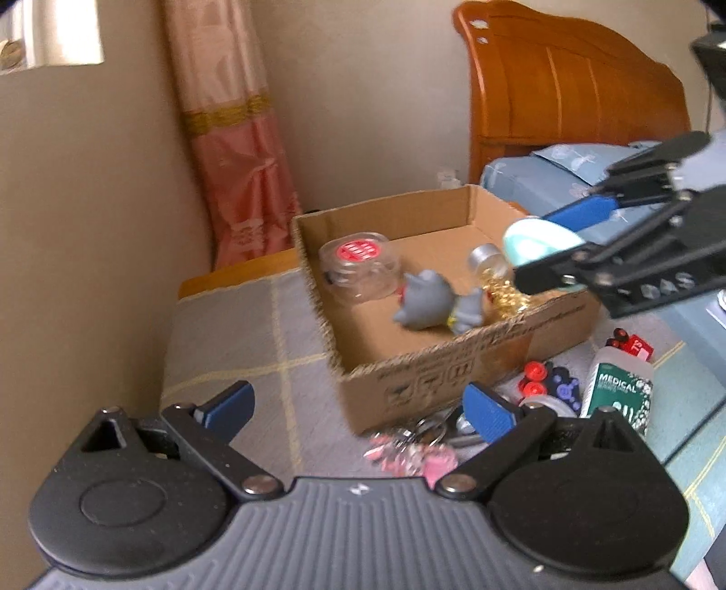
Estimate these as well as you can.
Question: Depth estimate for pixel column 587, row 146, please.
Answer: About 882mm from the camera.

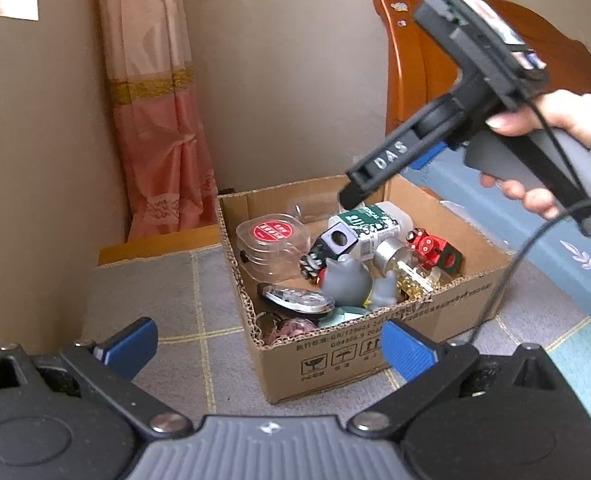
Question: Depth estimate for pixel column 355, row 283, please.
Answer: About 283mm from the camera.

